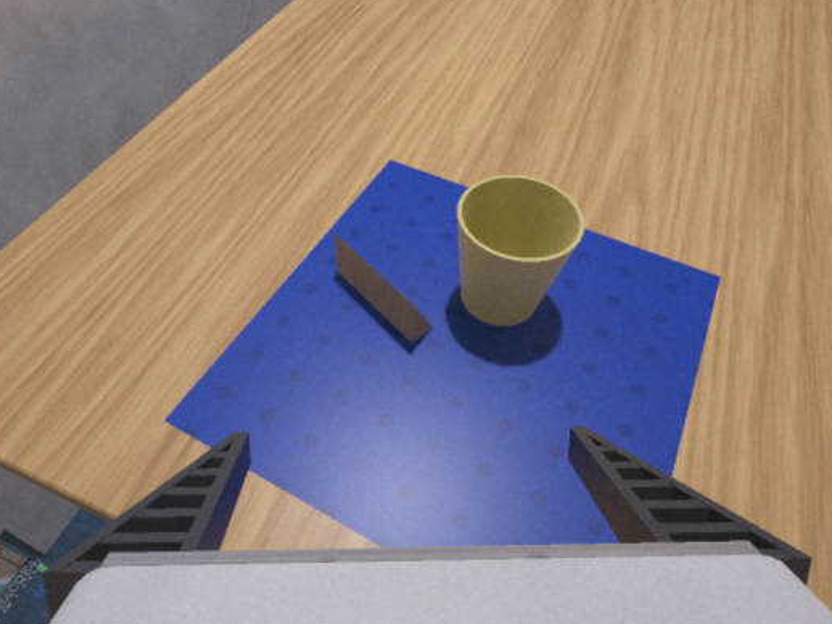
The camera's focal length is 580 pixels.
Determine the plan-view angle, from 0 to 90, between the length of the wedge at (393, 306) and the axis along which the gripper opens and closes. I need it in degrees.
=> 51°
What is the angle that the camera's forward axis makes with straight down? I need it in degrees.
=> 38°
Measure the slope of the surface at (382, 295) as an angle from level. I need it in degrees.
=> 90°
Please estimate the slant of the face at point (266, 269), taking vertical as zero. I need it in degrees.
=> 90°
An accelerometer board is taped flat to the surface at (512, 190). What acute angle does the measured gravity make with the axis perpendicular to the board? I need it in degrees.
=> 81°
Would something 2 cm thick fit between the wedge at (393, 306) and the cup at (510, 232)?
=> yes
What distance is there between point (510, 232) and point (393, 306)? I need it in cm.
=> 12 cm
